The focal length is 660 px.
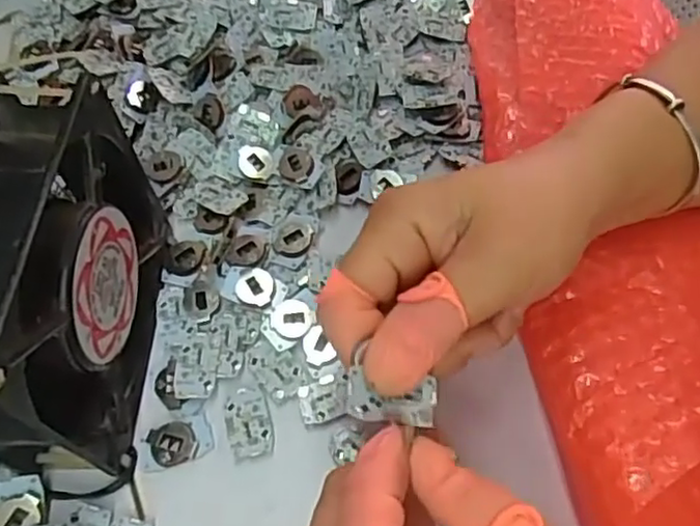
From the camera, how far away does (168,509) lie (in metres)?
0.287

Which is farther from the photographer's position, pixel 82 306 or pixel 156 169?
pixel 156 169

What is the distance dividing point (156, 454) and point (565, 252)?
0.189 m

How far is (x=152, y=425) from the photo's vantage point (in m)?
0.302

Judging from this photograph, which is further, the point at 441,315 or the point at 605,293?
the point at 605,293

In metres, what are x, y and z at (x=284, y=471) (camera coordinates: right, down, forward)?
(-0.027, 0.087, 0.288)

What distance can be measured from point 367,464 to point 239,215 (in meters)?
0.185

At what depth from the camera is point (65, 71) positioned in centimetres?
38.6

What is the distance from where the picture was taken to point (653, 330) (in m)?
0.271

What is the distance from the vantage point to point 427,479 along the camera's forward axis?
7.93 inches

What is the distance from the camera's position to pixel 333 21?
386 millimetres

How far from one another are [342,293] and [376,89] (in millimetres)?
171

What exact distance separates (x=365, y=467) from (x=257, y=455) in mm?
113

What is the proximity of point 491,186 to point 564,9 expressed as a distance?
0.188 metres

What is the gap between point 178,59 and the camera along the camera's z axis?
384 millimetres

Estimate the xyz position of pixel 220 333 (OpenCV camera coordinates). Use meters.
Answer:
(-0.059, 0.032, 0.313)

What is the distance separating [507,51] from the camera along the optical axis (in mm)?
359

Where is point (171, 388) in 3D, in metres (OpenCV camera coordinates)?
(-0.077, 0.054, 0.303)

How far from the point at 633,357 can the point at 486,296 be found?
0.088 metres

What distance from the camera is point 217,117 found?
0.362 metres

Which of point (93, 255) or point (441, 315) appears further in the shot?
point (93, 255)

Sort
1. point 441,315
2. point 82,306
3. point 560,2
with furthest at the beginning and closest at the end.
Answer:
1. point 560,2
2. point 82,306
3. point 441,315

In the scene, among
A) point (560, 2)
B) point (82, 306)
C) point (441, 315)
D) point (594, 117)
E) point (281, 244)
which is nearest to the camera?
point (441, 315)
